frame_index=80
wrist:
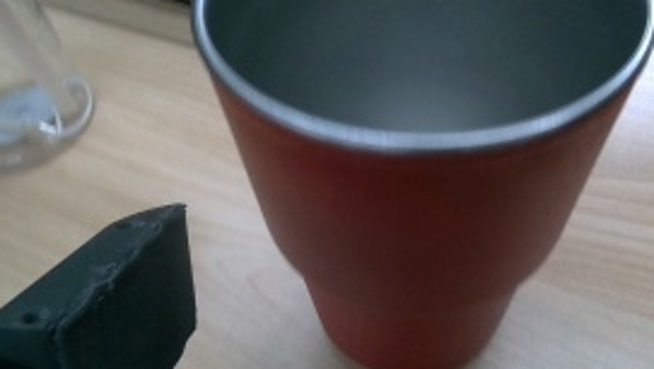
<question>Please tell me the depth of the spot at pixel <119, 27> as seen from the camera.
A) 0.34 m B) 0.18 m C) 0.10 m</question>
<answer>A</answer>
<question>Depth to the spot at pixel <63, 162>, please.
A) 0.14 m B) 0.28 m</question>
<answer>B</answer>
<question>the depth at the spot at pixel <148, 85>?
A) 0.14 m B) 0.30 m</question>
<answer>B</answer>
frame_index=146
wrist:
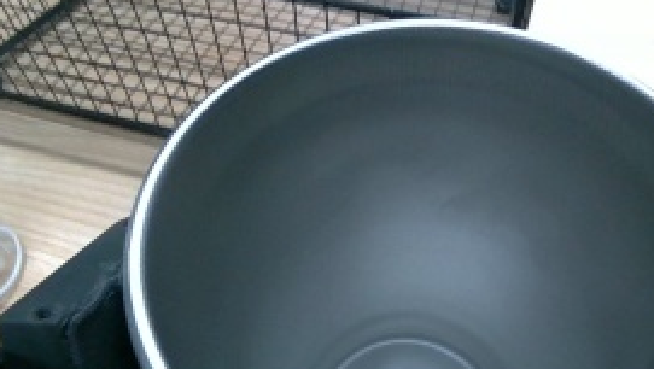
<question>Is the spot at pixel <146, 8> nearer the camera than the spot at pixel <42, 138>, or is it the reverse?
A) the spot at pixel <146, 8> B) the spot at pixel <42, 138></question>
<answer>B</answer>
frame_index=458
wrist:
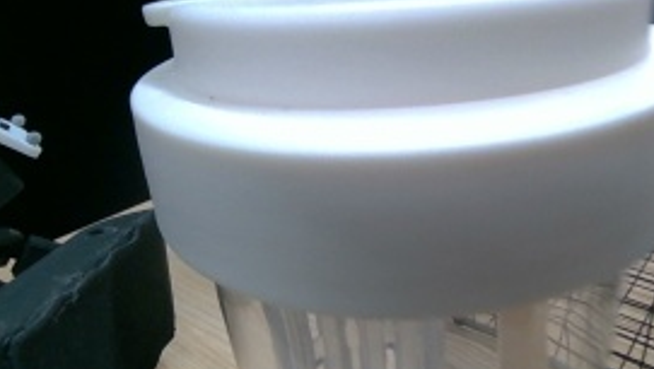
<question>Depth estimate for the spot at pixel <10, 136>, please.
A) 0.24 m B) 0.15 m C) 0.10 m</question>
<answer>A</answer>
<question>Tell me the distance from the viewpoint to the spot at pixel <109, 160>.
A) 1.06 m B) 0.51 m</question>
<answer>A</answer>
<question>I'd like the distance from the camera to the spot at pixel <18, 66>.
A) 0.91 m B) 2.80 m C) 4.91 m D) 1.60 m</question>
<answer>A</answer>
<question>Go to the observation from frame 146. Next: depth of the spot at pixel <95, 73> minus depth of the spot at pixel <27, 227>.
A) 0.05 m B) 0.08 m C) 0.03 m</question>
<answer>B</answer>
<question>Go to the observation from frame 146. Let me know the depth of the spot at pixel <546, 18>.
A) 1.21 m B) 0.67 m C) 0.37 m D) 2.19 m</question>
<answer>C</answer>
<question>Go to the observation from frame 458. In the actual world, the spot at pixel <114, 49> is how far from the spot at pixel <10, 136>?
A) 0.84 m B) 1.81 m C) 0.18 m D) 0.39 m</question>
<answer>A</answer>
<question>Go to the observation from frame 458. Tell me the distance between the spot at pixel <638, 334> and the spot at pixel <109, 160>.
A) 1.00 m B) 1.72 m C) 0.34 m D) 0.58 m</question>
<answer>A</answer>
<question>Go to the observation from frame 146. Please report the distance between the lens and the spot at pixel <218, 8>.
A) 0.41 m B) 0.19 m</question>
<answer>A</answer>
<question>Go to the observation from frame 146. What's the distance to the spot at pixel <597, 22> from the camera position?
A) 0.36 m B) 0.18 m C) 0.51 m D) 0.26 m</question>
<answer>A</answer>
